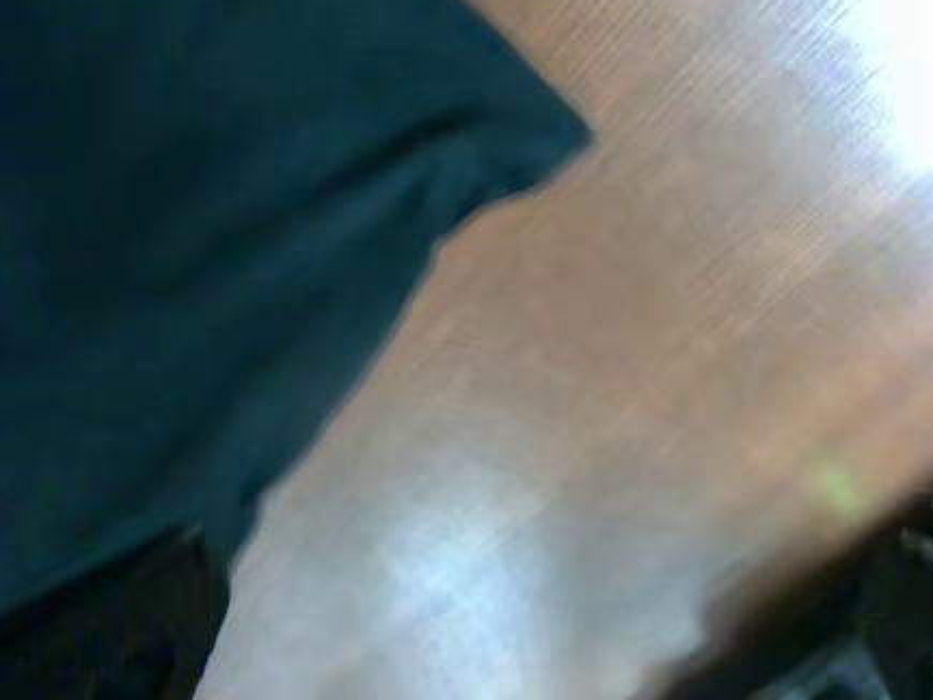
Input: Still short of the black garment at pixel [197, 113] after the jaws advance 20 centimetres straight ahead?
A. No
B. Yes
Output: A.
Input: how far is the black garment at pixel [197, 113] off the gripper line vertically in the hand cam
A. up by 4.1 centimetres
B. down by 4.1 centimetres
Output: A.
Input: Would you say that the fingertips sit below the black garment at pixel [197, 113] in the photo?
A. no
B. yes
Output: B.
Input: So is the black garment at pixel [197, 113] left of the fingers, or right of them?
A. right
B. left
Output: B.
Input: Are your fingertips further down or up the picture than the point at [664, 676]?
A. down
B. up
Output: B.
